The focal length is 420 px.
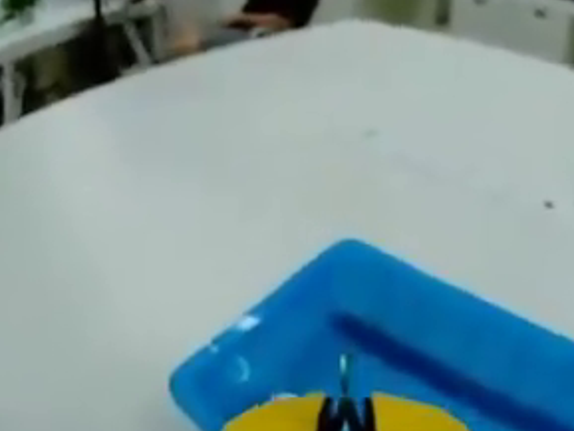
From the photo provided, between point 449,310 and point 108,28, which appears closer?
point 449,310

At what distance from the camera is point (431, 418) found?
0.276 feet

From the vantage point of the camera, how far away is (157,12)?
1898mm

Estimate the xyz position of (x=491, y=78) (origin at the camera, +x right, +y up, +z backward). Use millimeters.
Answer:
(326, 220, -596)

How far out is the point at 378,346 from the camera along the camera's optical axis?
8.60 inches

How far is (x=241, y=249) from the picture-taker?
0.302 metres

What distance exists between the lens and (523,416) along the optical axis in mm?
169

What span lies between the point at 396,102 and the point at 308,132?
0.141 m

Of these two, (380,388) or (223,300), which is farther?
(223,300)

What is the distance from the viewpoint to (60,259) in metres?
0.303

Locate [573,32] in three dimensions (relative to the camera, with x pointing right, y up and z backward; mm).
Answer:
(1499, 968, -1707)

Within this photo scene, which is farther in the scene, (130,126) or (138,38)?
(138,38)

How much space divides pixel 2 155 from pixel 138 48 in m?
1.689

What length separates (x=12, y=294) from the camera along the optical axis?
270 millimetres

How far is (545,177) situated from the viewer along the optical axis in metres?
0.351

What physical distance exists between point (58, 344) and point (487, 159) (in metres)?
0.403

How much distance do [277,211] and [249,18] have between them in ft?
5.275

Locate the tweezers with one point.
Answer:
(344, 380)
